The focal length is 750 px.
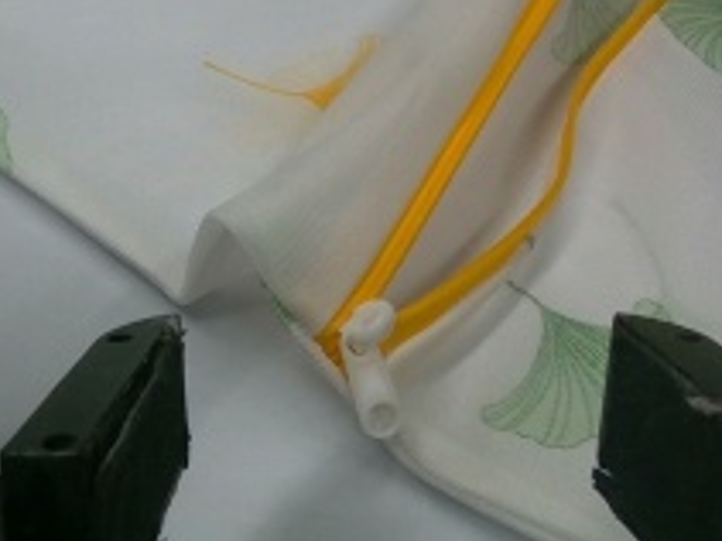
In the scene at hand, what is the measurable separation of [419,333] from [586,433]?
4.1 centimetres

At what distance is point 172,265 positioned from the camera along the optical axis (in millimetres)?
168

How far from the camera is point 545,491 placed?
14.6 cm

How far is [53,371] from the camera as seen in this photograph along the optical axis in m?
0.151

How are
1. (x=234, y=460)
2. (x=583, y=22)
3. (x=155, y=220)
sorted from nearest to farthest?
(x=234, y=460)
(x=155, y=220)
(x=583, y=22)

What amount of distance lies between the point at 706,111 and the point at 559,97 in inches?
1.73

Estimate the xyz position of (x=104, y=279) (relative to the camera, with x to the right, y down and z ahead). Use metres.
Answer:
(-0.058, 0.002, 0.165)

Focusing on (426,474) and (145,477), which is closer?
(145,477)

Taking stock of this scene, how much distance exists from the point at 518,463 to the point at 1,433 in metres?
0.103

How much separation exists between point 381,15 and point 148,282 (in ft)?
0.374

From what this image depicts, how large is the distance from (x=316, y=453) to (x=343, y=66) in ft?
0.376

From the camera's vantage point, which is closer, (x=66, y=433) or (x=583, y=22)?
(x=66, y=433)

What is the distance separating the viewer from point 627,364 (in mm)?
96

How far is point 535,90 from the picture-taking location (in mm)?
201

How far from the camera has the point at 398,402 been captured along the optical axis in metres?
0.145

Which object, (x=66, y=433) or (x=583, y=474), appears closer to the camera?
(x=66, y=433)

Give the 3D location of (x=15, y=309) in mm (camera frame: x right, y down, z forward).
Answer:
(-75, 9, 158)

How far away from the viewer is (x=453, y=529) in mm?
140

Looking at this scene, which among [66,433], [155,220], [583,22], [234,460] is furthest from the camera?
[583,22]

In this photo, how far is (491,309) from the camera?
0.555ft

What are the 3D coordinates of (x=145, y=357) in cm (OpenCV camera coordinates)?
(-2.6, 1.0, 8.7)

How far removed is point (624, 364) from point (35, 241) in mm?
132

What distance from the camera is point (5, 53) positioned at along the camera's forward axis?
204 mm
